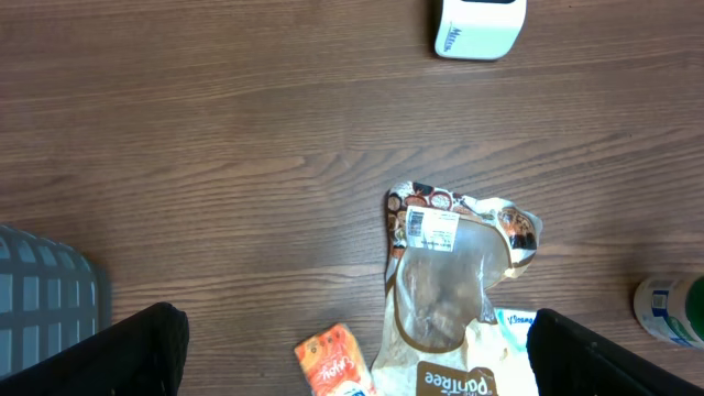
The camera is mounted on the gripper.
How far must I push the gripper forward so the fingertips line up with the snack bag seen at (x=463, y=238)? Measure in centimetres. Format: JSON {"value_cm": 19.6}
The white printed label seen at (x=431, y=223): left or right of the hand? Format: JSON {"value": "right"}
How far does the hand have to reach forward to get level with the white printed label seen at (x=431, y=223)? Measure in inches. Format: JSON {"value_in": 8.3}
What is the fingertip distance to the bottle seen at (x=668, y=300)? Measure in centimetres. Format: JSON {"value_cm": 37.0}
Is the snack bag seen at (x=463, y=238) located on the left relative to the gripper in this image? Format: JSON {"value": false}
